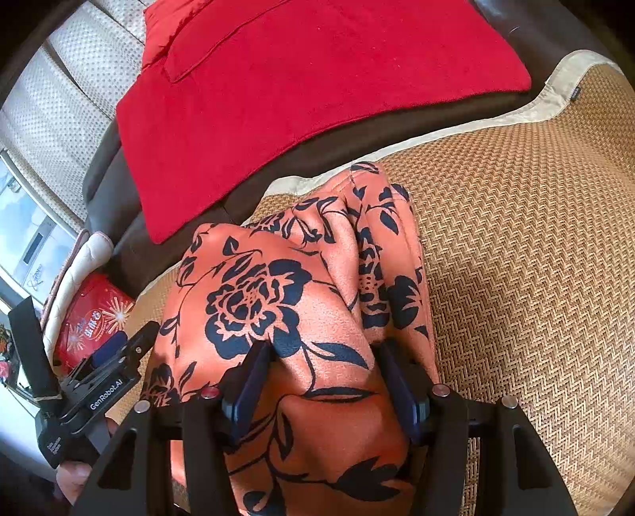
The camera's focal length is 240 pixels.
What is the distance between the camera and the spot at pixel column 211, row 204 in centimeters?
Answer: 50.1 centimetres.
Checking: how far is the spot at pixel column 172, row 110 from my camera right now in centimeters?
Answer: 41.4 centimetres.
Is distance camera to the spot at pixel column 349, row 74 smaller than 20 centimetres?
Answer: No.
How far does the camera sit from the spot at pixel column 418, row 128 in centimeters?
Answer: 32.9 centimetres.
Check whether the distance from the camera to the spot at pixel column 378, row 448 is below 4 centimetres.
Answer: No.
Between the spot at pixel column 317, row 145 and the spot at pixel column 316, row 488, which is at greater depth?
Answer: The spot at pixel column 317, row 145.
